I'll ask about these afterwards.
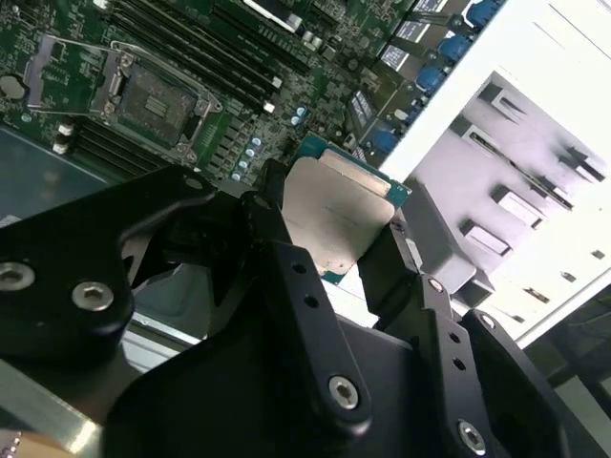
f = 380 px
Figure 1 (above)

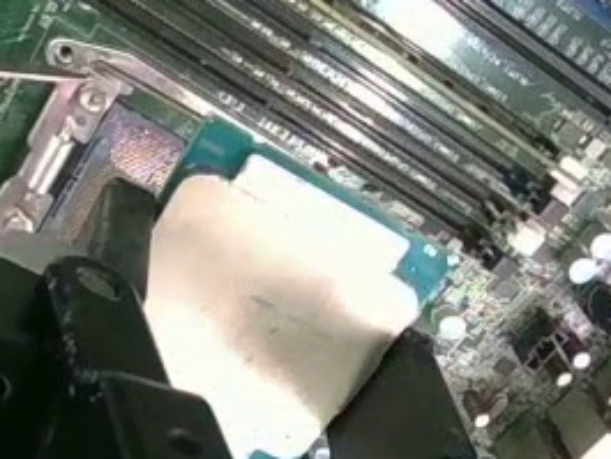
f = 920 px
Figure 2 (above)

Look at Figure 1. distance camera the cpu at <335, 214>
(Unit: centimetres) ~14.2 cm.
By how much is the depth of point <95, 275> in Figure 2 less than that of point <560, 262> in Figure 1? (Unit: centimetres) 32.5 cm.
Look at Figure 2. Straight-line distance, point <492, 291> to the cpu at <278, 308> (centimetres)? ~16.2 cm.
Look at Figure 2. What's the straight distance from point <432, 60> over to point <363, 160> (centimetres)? ~3.2 cm.
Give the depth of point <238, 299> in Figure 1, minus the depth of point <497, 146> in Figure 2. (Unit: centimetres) -17.7 cm.
